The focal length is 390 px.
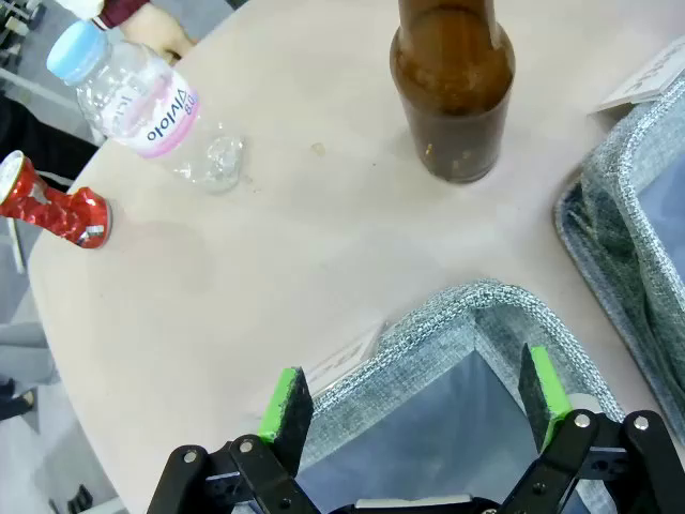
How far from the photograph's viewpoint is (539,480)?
0.224 feet

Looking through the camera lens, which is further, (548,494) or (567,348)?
(567,348)

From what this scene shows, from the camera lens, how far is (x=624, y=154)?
127mm

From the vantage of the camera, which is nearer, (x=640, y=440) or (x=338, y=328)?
(x=640, y=440)

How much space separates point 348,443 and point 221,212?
19.4 cm

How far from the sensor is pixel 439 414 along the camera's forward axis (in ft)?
0.726

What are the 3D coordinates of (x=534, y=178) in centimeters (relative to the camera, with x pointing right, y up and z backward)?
(12.5, 5.5, -22.7)

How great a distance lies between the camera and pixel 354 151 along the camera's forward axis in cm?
26.4

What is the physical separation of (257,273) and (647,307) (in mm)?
264

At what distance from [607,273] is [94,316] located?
1.406 ft

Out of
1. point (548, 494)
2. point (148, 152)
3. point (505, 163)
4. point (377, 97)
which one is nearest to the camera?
point (548, 494)

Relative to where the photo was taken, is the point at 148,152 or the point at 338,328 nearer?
the point at 148,152

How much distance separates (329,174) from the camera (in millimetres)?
268

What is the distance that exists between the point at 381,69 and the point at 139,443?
0.382 meters

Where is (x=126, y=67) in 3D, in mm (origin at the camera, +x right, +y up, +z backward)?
(-110, 99, -159)

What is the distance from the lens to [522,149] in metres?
0.231

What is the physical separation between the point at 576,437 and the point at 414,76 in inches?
5.34

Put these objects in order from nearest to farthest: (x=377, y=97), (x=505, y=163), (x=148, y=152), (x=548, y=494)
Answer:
(x=548, y=494), (x=148, y=152), (x=505, y=163), (x=377, y=97)

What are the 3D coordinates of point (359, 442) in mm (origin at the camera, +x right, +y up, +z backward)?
(11, -116, -232)

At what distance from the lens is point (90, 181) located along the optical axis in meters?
0.347

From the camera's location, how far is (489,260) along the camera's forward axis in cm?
23.2

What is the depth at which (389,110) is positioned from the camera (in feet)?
0.853

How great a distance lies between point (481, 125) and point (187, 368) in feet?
0.884
